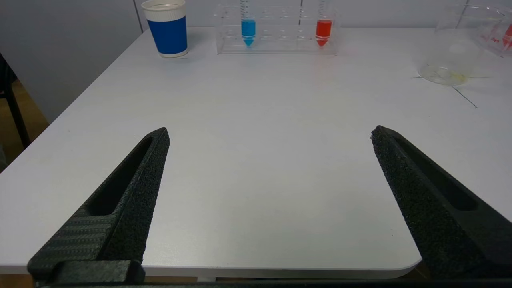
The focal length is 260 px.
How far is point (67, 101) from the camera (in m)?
0.861
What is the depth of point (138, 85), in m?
0.426
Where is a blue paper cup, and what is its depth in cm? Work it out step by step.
Position in the image: (173, 46)
Edge pixels: (150, 29), (185, 27)
Apparent size = sqrt((185 - 150)^2 + (29 - 27)^2) = 35 px
True size ≈ 6.4 cm
Distance = focal length * true size / apparent size = 260 * 6.4 / 35 = 47.5 cm
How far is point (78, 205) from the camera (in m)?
0.253
